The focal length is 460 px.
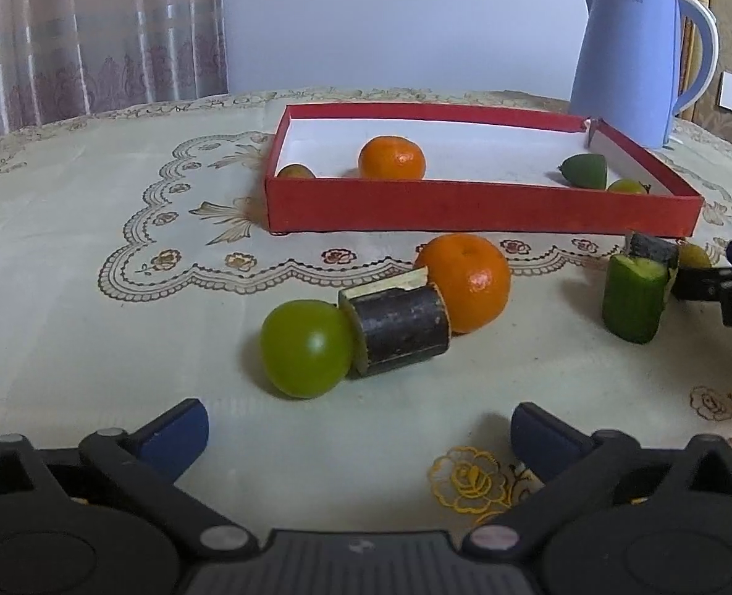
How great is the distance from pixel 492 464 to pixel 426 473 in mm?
22

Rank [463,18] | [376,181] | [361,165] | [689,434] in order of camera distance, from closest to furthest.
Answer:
[689,434], [376,181], [361,165], [463,18]

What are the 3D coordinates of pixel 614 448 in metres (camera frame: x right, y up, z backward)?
(0.052, -0.032, -0.083)

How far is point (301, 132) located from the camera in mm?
388

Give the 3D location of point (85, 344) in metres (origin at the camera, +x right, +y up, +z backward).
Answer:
(-0.124, -0.021, -0.176)

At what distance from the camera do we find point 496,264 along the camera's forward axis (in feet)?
0.600

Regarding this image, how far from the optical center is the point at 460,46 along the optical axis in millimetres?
1021

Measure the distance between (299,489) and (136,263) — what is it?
0.540 feet

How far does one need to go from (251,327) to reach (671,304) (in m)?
0.220

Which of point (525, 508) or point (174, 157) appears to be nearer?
point (525, 508)

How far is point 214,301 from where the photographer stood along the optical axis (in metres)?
0.205

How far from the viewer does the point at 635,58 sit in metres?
0.447

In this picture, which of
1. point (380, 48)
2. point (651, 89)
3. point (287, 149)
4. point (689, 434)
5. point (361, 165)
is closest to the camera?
point (689, 434)

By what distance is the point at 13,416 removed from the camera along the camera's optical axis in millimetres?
138

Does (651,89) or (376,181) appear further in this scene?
(651,89)

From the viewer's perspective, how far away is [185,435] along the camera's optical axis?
0.120 m

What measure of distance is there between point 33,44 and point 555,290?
100.3 cm

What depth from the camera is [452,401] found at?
16.1cm

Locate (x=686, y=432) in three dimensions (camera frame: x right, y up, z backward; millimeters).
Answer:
(125, -53, -142)

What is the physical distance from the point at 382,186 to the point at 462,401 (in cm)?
13.0

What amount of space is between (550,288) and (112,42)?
1016 mm

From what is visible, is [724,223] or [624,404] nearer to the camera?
[624,404]

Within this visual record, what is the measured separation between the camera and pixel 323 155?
14.43 inches
